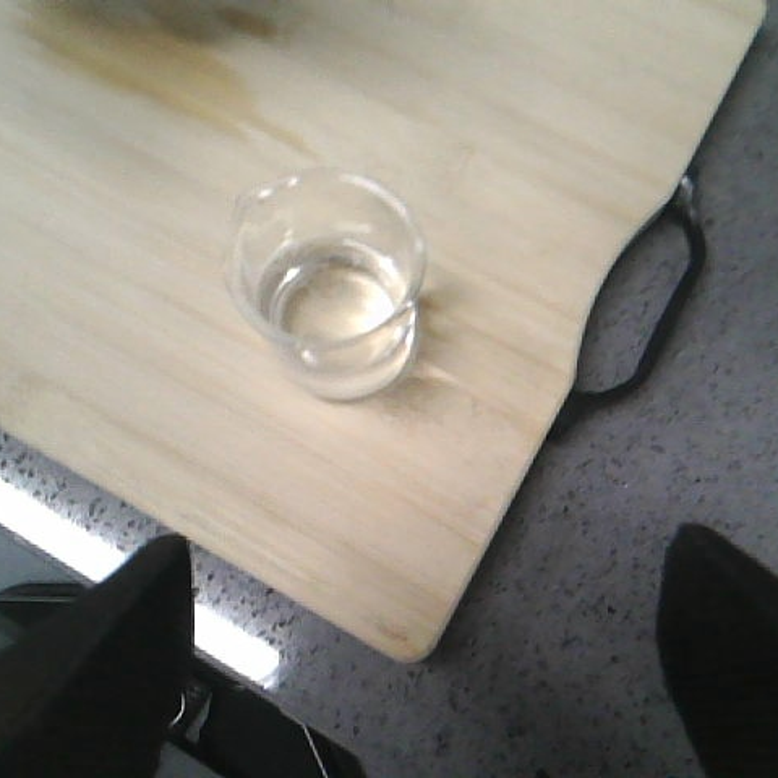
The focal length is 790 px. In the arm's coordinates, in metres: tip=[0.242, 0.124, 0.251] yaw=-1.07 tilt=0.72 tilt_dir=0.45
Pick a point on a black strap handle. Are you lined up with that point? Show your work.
Black strap handle: at (582, 401)
Spot straight below the gripper: (428, 626)
Gap right in the picture ≈ 0.051 m
Gap up in the picture ≈ 0.067 m
Picture right, in the arm's axes = (cos(yaw), sin(yaw)) = (cos(-1.07), sin(-1.07)) = (0.480, -0.877)
Picture up, in the arm's axes = (-sin(yaw), cos(yaw)) = (0.877, 0.480)
Move = gap right * picture right + gap up * picture up = 0.051 * (0.480, -0.877) + 0.067 * (0.877, 0.480) = (0.083, -0.013) m
Target = tip + move = (0.242, 0.124) + (0.083, -0.013) = (0.325, 0.111) m
Distance to move = sqrt(0.083^2 + (-0.013)^2) = 0.084 m
Lined up (within 0.02 m)? 0.084 >= 0.02, so no
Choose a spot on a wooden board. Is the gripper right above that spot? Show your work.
Wooden board: at (93, 136)
Spot straight below the gripper: (428, 626)
Gap right in the picture ≈ -0.107 m
Gap up in the picture ≈ 0.159 m
Picture right, in the arm's axes = (cos(yaw), sin(yaw)) = (cos(-1.07), sin(-1.07)) = (0.480, -0.877)
Picture up, in the arm's axes = (-sin(yaw), cos(yaw)) = (0.877, 0.480)
Move = gap right * picture right + gap up * picture up = -0.107 * (0.480, -0.877) + 0.159 * (0.877, 0.480) = (0.088, 0.170) m
Target = tip + move = (0.242, 0.124) + (0.088, 0.170) = (0.330, 0.294) m
Distance to move = sqrt(0.088^2 + 0.170^2) = 0.191 m
Lined up (within 0.02 m)? 0.191 >= 0.02, so no
